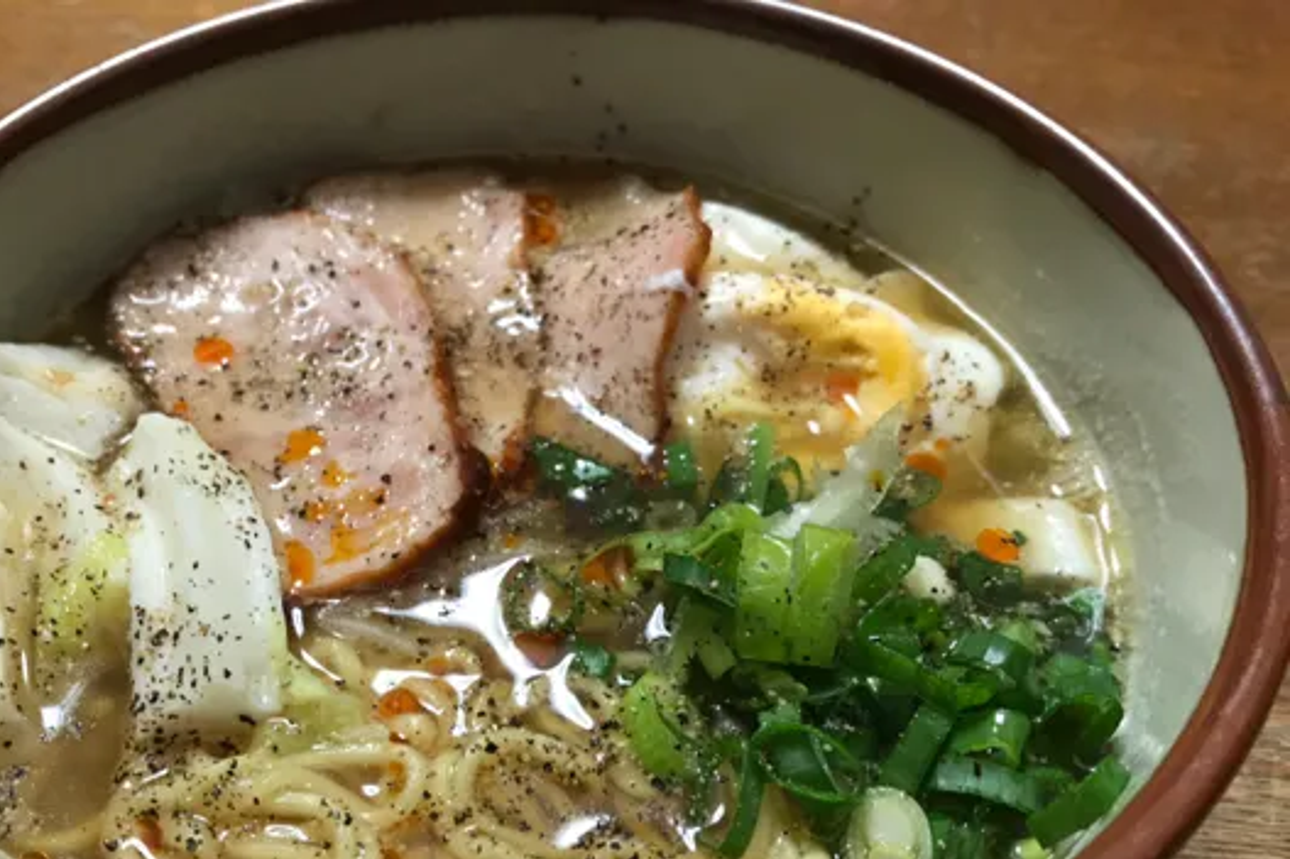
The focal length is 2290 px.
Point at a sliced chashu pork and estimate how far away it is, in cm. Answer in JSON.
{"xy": [307, 387], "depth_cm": 28.8}
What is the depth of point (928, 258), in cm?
29.9
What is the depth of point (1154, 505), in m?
0.268
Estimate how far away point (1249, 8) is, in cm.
35.9
